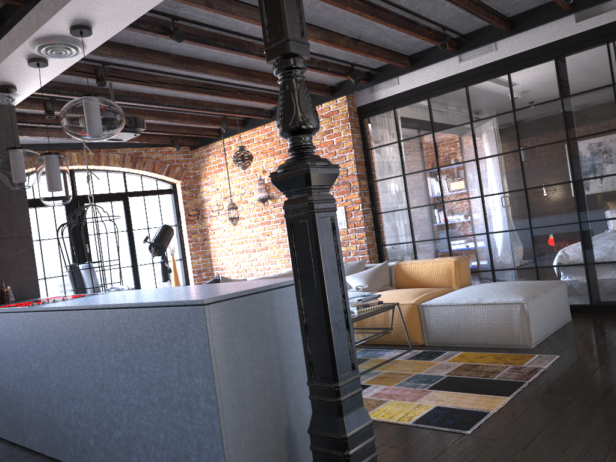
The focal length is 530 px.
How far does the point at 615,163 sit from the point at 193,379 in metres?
4.15

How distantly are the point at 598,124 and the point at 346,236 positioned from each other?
281 cm

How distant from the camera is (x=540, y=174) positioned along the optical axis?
496 centimetres

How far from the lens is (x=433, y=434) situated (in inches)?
100

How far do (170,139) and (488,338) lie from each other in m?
5.24

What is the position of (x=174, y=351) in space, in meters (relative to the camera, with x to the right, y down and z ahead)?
(-0.52, 0.45, 2.06)

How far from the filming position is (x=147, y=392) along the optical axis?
87.3 inches

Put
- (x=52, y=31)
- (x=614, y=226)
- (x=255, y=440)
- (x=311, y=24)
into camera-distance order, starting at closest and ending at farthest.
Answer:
1. (x=255, y=440)
2. (x=52, y=31)
3. (x=311, y=24)
4. (x=614, y=226)

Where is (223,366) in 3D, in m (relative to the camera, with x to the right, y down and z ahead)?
(-0.31, 0.48, 1.95)

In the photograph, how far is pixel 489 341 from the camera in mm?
4044

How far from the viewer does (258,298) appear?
212cm

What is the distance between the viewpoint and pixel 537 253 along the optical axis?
504cm

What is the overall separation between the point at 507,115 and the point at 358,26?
172 cm

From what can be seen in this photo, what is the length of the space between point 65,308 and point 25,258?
1943 millimetres

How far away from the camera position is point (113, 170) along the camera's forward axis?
7639 mm

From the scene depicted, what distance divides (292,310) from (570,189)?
11.8 ft

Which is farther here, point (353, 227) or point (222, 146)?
point (222, 146)

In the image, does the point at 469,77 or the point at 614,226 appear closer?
the point at 614,226

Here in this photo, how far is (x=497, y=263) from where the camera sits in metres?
5.30

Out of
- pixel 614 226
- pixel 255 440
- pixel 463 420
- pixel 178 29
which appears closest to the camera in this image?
pixel 255 440

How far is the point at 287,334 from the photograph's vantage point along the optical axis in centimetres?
221

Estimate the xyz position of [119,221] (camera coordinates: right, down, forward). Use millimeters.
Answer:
(-15287, -1036, 43241)

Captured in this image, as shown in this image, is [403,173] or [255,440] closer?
[255,440]
